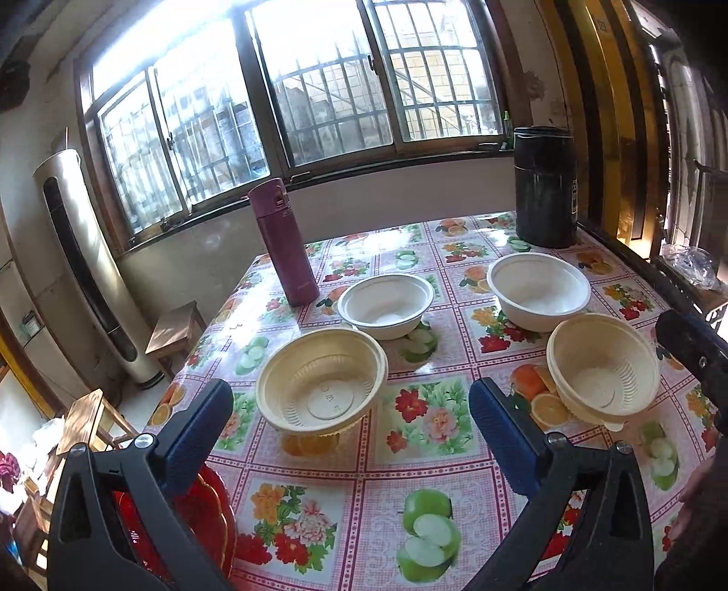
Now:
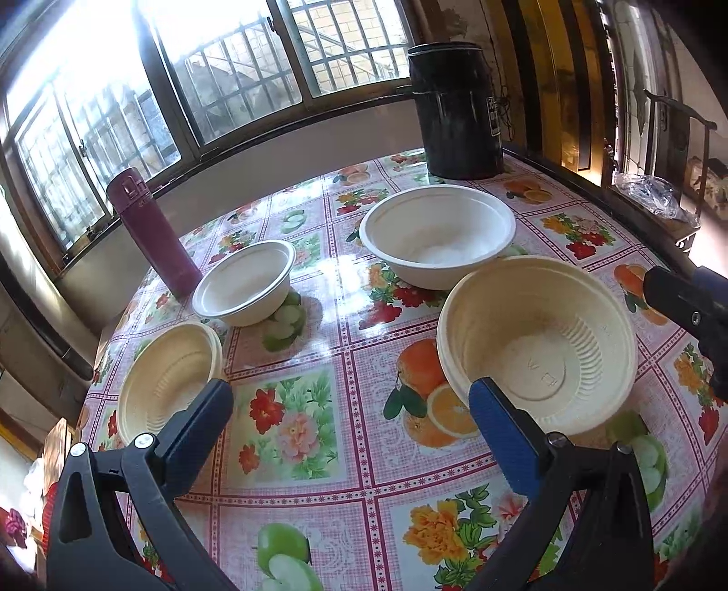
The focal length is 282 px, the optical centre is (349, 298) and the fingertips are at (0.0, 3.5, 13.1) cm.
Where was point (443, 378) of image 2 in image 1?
[543, 389]
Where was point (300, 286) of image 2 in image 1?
[427, 315]
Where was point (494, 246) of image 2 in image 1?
[575, 304]
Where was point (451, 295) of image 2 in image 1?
[553, 335]
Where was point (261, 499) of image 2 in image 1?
[409, 472]
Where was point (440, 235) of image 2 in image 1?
[538, 291]
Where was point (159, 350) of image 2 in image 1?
[301, 347]
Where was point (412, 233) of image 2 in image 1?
[519, 287]
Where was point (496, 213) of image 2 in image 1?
[575, 280]
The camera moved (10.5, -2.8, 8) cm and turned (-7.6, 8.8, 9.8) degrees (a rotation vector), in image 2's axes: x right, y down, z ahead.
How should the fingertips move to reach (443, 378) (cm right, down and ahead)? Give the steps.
In image 1: (543, 389)
Lens distortion: too large to triangulate
Estimated depth ≈ 19.3 cm
Right of the camera ≈ 6.9 cm
Down from the camera ≈ 5.9 cm
From the fingertips = (right, down, depth) - fingertips = (6.9, 5.9, 19.3) - (0.0, 3.5, 13.1) = (6.9, 2.4, 6.2) cm
Would closing now pinch that exact spot? no
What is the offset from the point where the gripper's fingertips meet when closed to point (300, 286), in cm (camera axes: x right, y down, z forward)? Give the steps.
In image 1: (427, 315)
Lens distortion: small
With the camera's turn undone = (427, 315) rotated by (7.6, -8.8, -9.8) degrees = (381, 268)
Shift in x = 381 - 300 = 81 px
Pixels from centre = 381 - 349 = 32 px
Depth = (focal length × move right - pixels from centre × move ahead) / shift = (282 × 10.5 - 32 × 8) / 81 = (2961 - 256) / 81 = 2705 / 81 = 33.4 cm
Right of the camera = (x - centre x) × depth / focal length = (300 - 349) × 33.4 / 282 = -5.8 cm
Down from the camera = (y - centre y) × depth / focal length = (286 - 298) × 33.4 / 282 = -1.4 cm
From the fingertips = (right, down, depth) - fingertips = (-5.8, -1.4, 33.4) - (0.0, 3.5, 13.1) = (-5.8, -4.9, 20.3) cm
Would closing now pinch that exact spot? no
